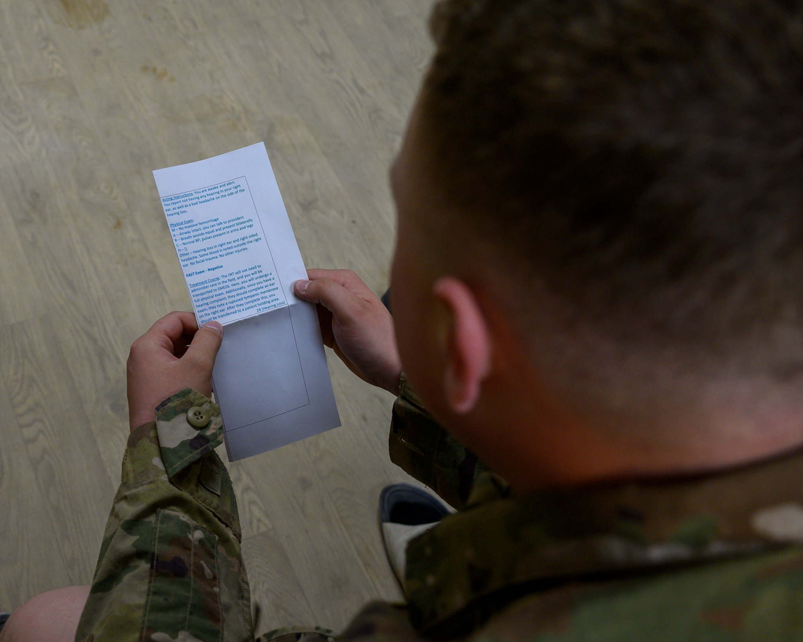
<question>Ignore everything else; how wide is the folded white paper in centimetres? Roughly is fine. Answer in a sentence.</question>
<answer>My estimate is 11 cm.</answer>
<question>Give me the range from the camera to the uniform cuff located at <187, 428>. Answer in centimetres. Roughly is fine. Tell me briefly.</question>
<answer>88 cm from the camera.</answer>
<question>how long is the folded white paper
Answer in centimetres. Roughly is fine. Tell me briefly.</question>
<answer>29 cm or so.</answer>
